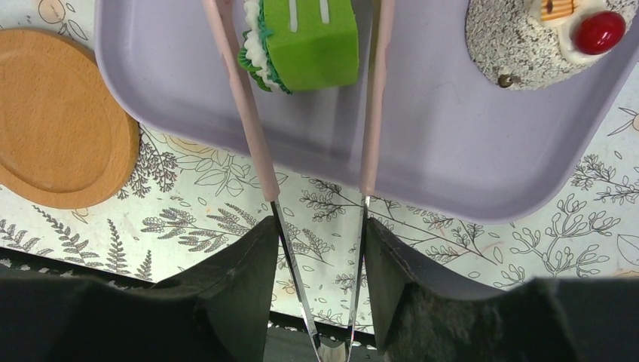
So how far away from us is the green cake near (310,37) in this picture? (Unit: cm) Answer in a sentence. The estimated depth of the green cake near (310,37) from the camera is 10.5 centimetres.
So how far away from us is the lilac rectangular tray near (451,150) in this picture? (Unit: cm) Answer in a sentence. The estimated depth of the lilac rectangular tray near (451,150) from the camera is 16.0 centimetres.
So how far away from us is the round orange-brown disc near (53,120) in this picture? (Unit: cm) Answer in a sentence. The estimated depth of the round orange-brown disc near (53,120) from the camera is 16.1 centimetres.
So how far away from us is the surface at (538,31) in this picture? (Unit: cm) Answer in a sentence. The estimated depth of the surface at (538,31) from the camera is 11.8 centimetres.
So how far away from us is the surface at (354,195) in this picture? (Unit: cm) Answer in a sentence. The estimated depth of the surface at (354,195) from the camera is 17.2 centimetres.
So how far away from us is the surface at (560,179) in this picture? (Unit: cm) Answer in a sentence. The estimated depth of the surface at (560,179) from the camera is 15.0 centimetres.
